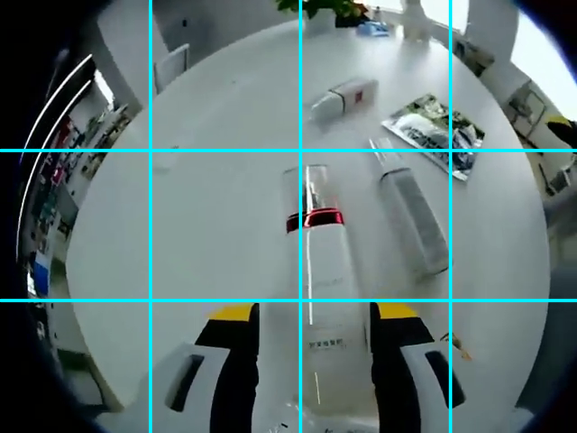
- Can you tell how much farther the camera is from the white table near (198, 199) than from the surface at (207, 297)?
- 4.2 cm
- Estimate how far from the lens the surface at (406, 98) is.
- 21.5 cm
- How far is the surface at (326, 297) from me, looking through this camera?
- 10.2 cm
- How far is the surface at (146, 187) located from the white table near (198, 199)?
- 13.3 cm
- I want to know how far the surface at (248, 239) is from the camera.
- 15.4 cm
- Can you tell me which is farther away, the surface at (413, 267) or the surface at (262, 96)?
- the surface at (262, 96)
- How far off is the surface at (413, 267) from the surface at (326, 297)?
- 7.6 cm
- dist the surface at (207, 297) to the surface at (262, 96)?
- 28.9 cm
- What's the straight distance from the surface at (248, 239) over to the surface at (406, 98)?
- 28.7 cm
